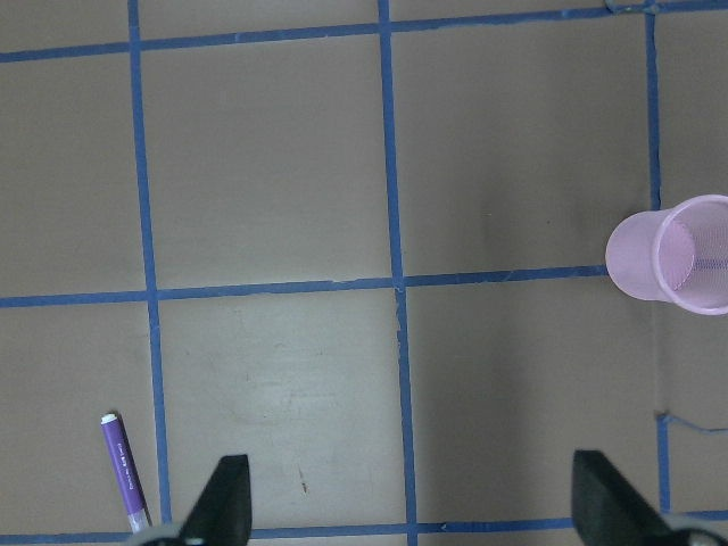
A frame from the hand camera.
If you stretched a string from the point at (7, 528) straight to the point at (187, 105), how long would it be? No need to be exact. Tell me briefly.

About 463 mm, straight-line.

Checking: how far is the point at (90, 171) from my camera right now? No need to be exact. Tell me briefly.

515 mm or so.

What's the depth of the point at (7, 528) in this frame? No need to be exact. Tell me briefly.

I'd say 531 mm.

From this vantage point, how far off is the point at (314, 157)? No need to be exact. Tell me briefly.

That's 505 mm.

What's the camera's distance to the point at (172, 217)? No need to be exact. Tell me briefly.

Maybe 513 mm.

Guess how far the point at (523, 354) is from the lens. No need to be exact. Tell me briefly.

The point at (523, 354) sits about 503 mm away.

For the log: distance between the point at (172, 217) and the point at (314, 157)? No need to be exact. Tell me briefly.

Roughly 150 mm in a straight line.

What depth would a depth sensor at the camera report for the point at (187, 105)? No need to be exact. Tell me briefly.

About 508 mm from the camera.

